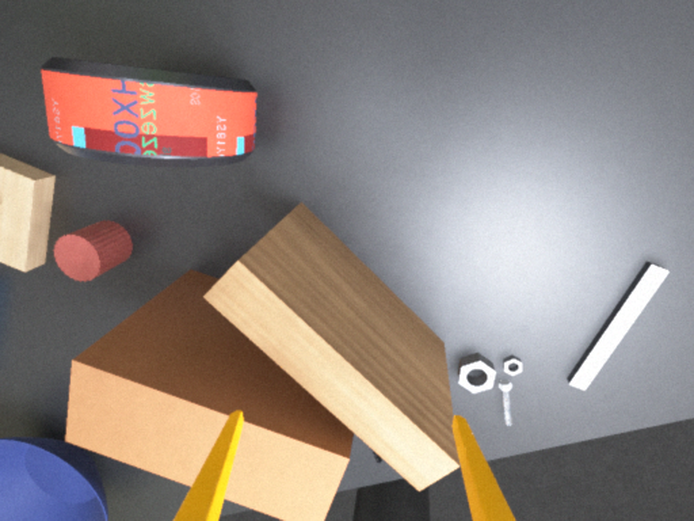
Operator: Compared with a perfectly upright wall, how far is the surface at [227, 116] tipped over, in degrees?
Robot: 23
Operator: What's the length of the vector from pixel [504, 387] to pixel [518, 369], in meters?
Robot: 0.014
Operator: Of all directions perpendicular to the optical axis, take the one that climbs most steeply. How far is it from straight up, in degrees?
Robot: 68
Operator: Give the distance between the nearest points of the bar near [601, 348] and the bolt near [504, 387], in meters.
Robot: 0.032
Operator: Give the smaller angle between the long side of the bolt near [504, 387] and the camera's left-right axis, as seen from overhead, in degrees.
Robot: 79
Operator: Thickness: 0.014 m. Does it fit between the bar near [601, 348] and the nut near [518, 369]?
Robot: yep
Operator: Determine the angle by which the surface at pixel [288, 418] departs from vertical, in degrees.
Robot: 0
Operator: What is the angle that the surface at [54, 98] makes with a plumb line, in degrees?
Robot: 61
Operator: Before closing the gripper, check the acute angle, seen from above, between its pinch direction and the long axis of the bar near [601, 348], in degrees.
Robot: 71
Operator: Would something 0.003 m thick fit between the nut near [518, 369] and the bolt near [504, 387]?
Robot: yep
